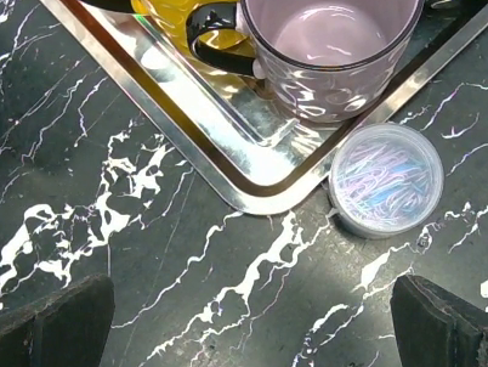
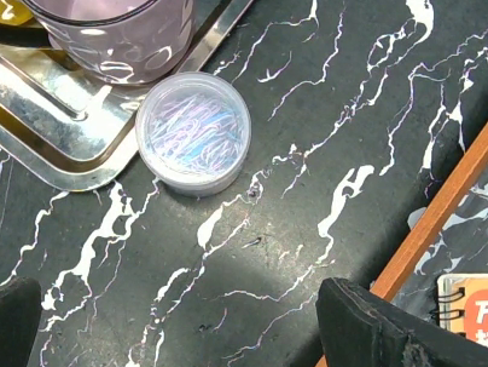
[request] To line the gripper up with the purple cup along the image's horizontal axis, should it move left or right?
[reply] left
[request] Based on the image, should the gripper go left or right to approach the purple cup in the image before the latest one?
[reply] right
